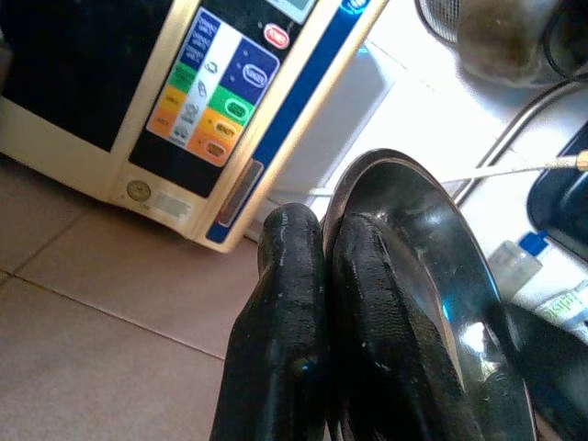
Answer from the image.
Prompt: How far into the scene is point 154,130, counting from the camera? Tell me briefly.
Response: Looking through the camera, point 154,130 is about 11.3 in away.

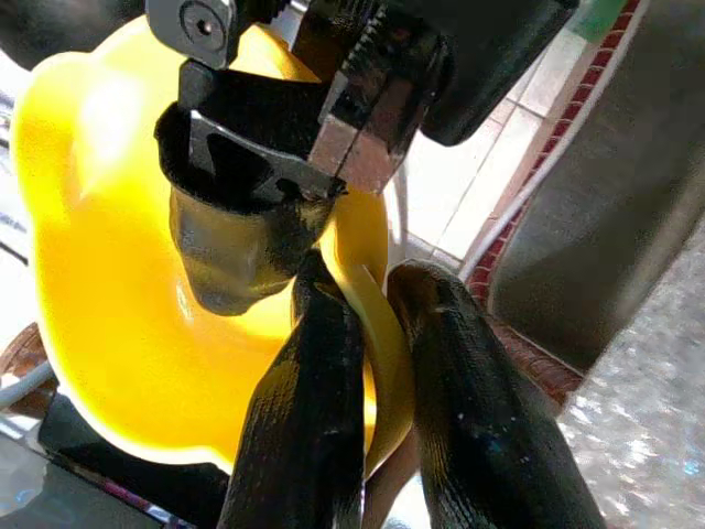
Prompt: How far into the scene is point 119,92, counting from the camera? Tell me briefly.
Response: Looking through the camera, point 119,92 is about 5.4 in away.

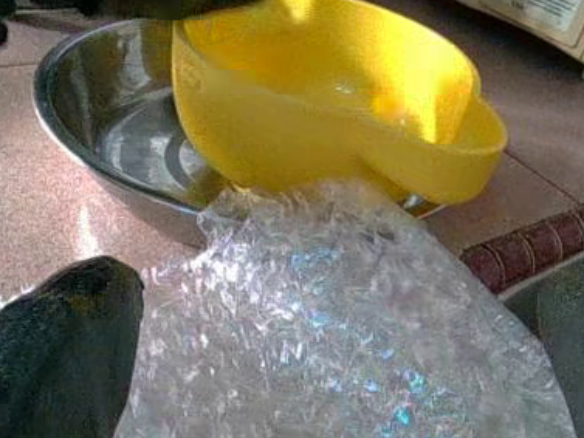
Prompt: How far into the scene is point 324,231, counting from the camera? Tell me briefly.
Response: Looking through the camera, point 324,231 is about 6.1 in away.

